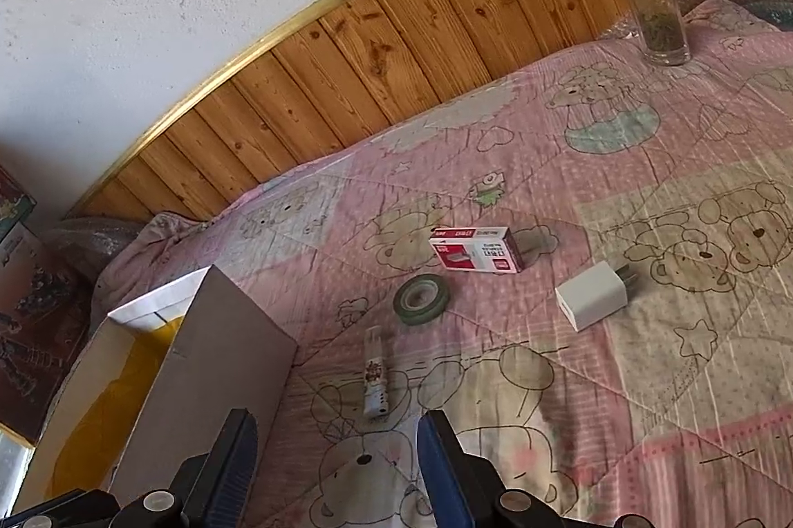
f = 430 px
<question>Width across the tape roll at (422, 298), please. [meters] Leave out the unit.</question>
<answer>0.048</answer>
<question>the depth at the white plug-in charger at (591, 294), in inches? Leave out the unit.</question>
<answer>9.3</answer>
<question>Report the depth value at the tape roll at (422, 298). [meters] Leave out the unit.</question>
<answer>0.352</answer>
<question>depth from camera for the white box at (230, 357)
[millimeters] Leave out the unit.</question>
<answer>340</answer>
